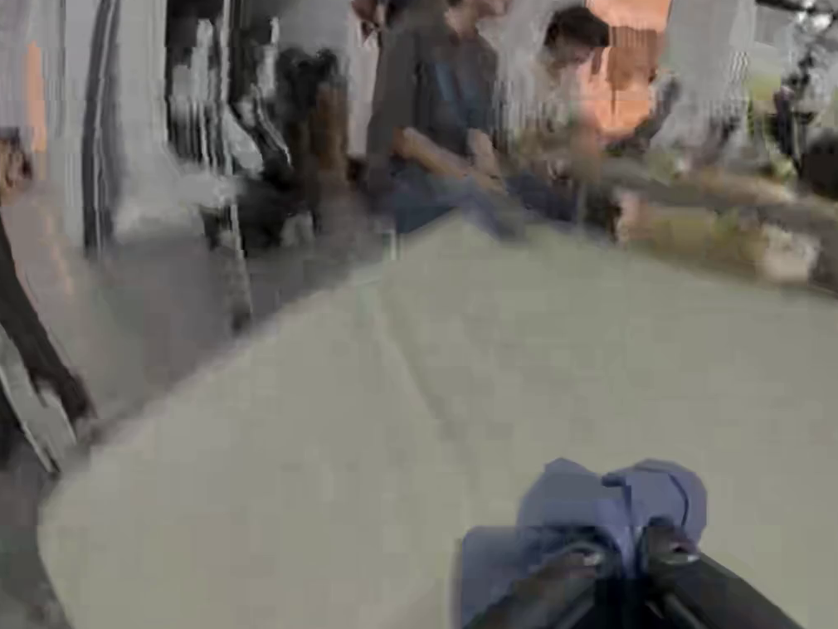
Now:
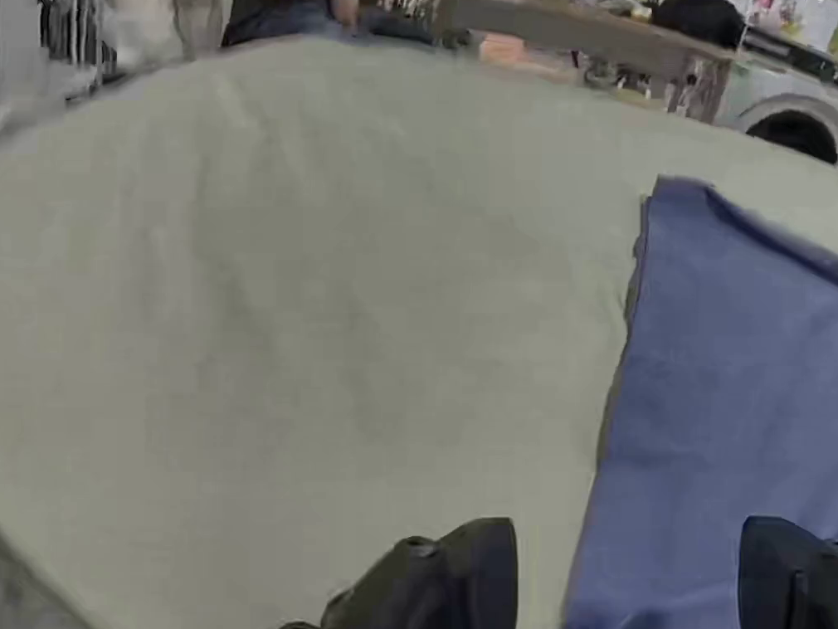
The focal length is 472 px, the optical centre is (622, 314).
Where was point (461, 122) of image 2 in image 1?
[654, 422]
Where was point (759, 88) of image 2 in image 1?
out of view
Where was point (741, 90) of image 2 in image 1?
out of view
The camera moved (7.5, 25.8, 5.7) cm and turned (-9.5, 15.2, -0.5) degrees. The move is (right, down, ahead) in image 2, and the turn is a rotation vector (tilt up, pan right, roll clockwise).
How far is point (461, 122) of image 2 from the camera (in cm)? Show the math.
Same point in image 1: (654, 422)
Lens distortion: too large to triangulate
Depth ~ 49.7 cm
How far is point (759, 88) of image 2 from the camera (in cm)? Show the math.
Same point in image 1: out of view, so can't triangulate
Depth ~ 129.0 cm
